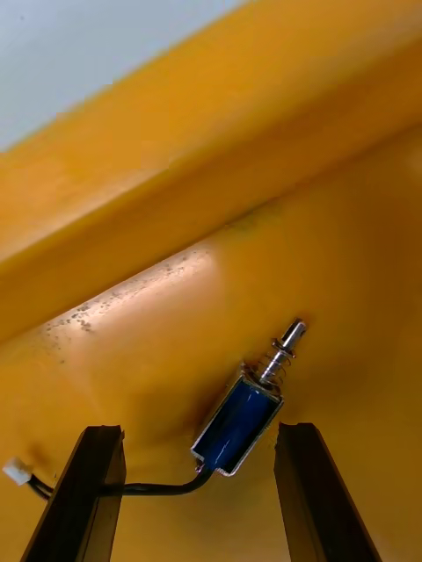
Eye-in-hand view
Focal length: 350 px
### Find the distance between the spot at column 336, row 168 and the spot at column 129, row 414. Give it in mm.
About 107 millimeters

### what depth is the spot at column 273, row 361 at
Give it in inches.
About 4.5 inches

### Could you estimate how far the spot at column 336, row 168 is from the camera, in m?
About 0.107 meters

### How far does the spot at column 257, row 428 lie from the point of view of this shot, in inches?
About 4.1 inches

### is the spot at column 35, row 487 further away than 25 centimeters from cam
Nope

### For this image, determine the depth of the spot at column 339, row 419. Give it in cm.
About 11.3 centimeters

